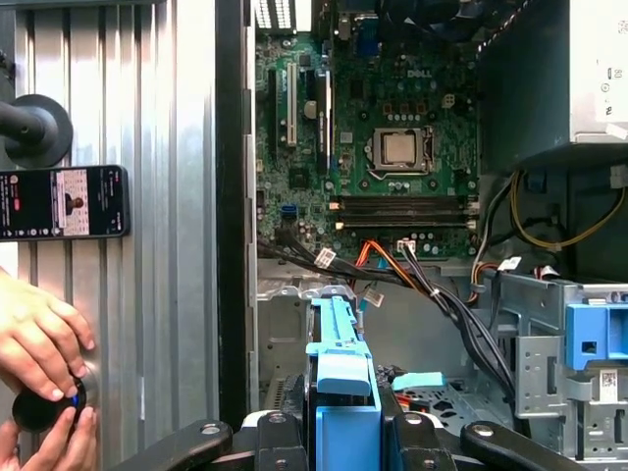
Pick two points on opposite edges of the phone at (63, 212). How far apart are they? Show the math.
Real span: about 7.5 cm
Edges: (61, 168), (65, 237)
Apparent span = sqrt((65 - 61)^2 + (237 - 168)^2) = 69 px
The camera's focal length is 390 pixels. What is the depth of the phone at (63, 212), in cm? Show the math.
Distance = focal length * real span / apparent span = 390 * 7.5 / 69 = 42.4 cm
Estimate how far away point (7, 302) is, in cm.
39.4
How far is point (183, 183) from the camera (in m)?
0.434
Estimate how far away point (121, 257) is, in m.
0.438
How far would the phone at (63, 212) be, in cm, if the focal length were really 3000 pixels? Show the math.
Distance = focal length * real span / apparent span = 3000 * 7.5 / 69 = 326.1 cm
